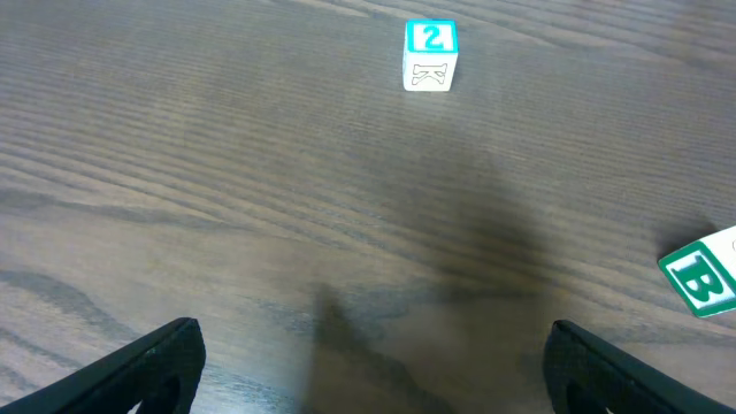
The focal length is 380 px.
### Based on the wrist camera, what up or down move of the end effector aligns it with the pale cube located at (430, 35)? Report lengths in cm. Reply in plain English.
Nudge it 6.7 centimetres up.

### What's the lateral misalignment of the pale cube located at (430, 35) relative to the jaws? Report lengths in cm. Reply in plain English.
From here, 3.5 centimetres to the right.

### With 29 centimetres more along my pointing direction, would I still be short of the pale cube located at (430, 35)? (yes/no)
no

